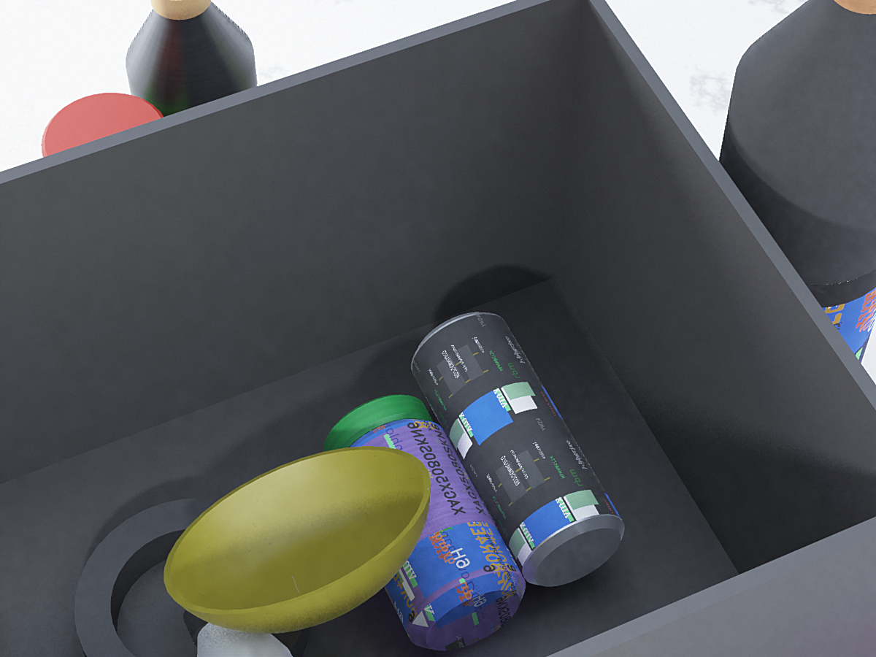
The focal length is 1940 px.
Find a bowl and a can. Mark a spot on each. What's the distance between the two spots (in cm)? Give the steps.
Bowl: at (301, 541), depth ≈ 90.1 cm
Can: at (517, 450), depth ≈ 90.8 cm
Offset in the image plane ≈ 10.8 cm
Depth offset = 90.8 - 90.1 = 0.7 cm
Total distance = √(offset in the image plane² + depth offset²) = √(10.8² + 0.7²) = 10.8 cm
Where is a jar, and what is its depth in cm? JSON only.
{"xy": [455, 540], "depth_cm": 89.2}
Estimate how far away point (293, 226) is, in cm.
91.9
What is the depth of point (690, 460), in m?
0.959
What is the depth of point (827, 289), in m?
0.865
